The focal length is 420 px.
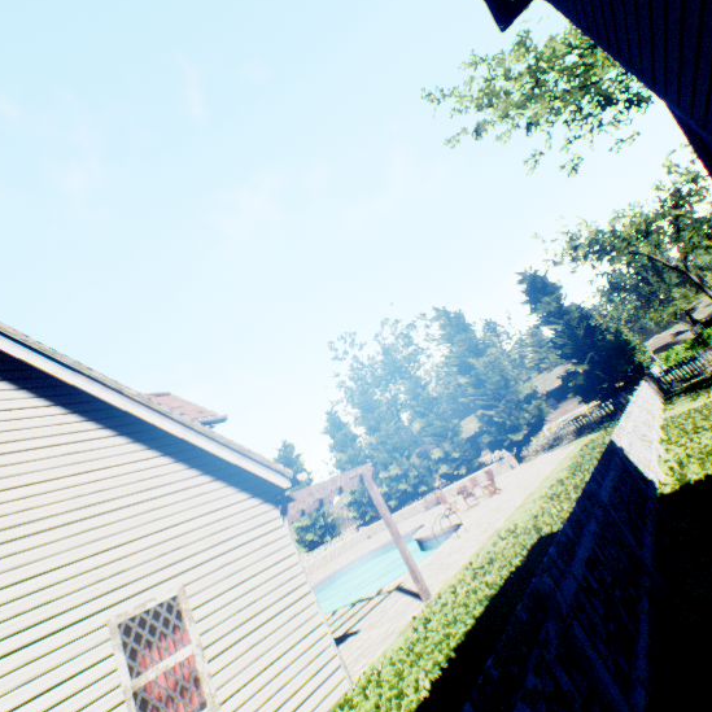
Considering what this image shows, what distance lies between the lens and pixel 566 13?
4.71 meters

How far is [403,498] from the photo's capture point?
118ft

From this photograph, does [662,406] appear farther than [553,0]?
Yes

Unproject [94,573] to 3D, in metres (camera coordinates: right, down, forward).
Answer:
(-3.37, 2.78, 5.25)

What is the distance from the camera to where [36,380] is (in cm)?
601

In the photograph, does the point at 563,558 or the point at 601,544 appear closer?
the point at 563,558

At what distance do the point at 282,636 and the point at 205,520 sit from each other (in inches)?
83.4

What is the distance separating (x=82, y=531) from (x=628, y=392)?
29.0 meters

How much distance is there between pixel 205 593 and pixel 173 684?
3.48ft

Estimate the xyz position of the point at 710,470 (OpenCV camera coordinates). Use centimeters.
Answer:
(668, 214, 827)

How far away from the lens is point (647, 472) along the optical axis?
28.8ft

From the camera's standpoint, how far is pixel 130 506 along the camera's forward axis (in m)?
5.98

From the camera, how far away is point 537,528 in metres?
10.7

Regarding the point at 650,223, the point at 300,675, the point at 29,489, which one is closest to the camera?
the point at 29,489

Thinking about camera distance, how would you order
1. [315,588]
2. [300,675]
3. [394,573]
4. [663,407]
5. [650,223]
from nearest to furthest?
1. [300,675]
2. [663,407]
3. [315,588]
4. [394,573]
5. [650,223]

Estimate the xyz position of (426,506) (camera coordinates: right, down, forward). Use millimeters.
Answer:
(5430, 11812, 33468)

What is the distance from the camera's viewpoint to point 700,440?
11050 millimetres

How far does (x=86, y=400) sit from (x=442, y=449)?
3140 cm

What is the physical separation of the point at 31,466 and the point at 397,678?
19.5 feet

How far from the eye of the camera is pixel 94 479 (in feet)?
19.2

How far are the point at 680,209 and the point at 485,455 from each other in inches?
1332

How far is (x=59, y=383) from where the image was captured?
6.21 m

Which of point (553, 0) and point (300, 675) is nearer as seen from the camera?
point (553, 0)
